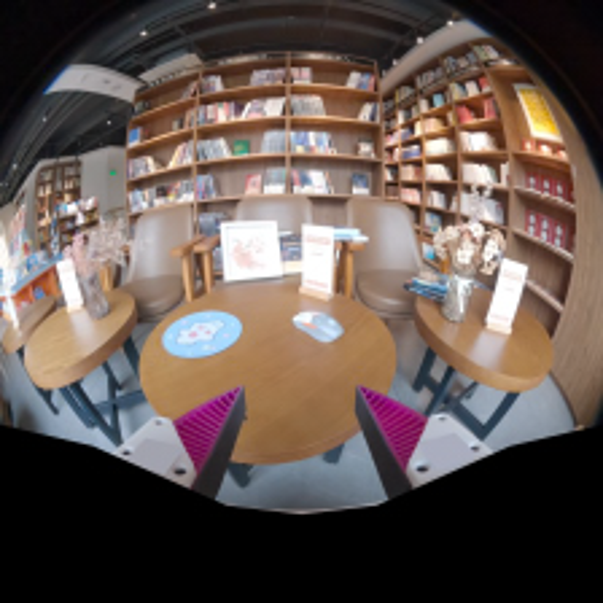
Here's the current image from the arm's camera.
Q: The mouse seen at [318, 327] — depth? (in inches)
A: 20.7in
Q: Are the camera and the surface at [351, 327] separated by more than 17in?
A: Yes
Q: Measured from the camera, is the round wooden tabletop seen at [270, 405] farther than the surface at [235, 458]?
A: Yes
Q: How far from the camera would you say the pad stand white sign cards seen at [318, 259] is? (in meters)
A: 0.684m
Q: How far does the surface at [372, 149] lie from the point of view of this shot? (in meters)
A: 1.813m
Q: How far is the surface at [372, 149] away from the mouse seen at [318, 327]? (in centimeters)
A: 206.4cm
